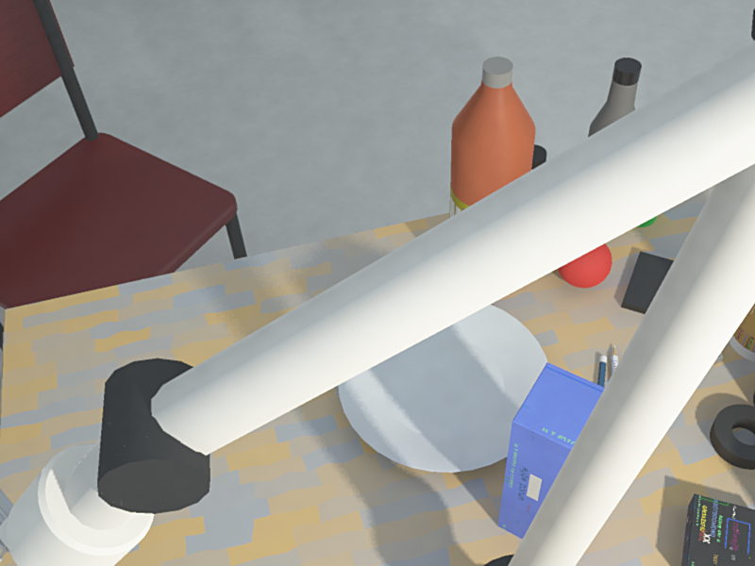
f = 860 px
1. Which is at a greater distance from the camera, the spot at pixel x=199, y=160 or the plate at x=447, y=394?
The spot at pixel x=199, y=160
2. How much is the distance from the plate at x=447, y=394 to the spot at pixel x=382, y=549?
About 0.192 m
3. Let me know the depth of the spot at pixel x=382, y=549.
About 0.849 m
4. Which would the camera see as farther away: the spot at pixel x=360, y=434 or the spot at pixel x=349, y=357?
The spot at pixel x=360, y=434
5. What is the distance between the camera and the spot at pixel x=449, y=17?
About 2.873 m
6. how far apart the spot at pixel x=199, y=160 and the spot at pixel x=360, y=434
About 1.703 m
7. Not the pixel distance, the real one: how far is the spot at pixel x=349, y=357 from the spot at pixel x=580, y=263?
About 0.678 m
